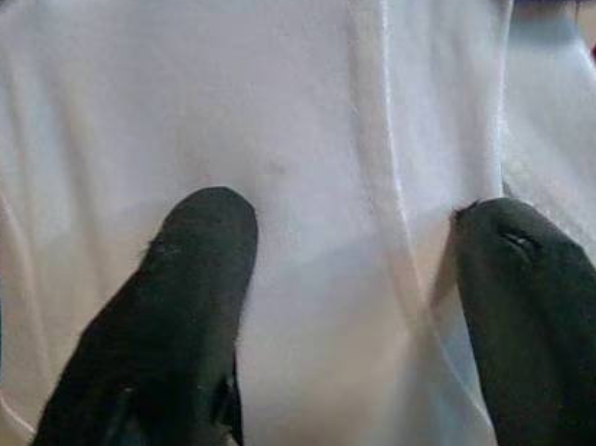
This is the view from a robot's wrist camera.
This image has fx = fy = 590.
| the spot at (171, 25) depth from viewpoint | 10.7 centimeters |
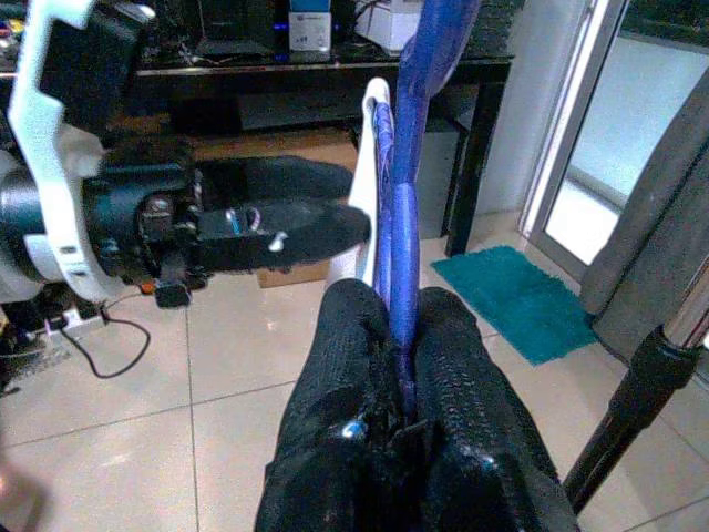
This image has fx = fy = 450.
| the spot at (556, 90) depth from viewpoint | 135.4 centimeters |
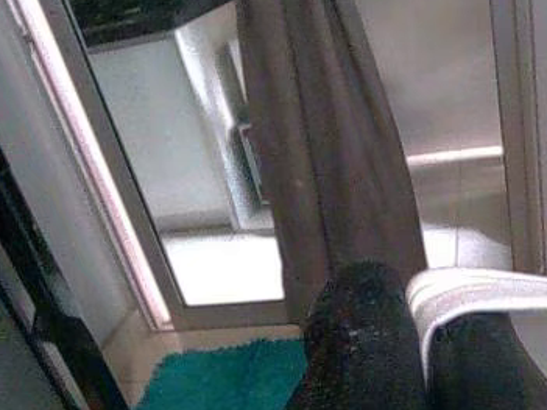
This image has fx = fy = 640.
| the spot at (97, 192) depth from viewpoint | 145.4 centimeters |
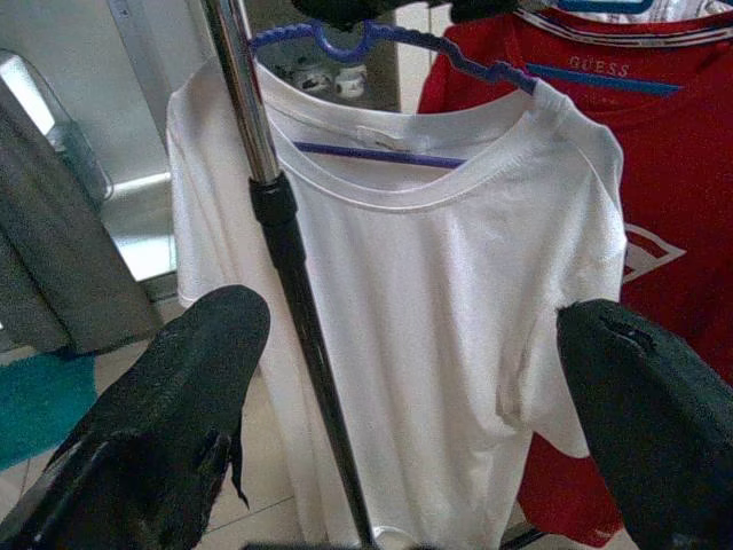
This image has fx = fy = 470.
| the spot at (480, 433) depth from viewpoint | 50.3 centimeters |
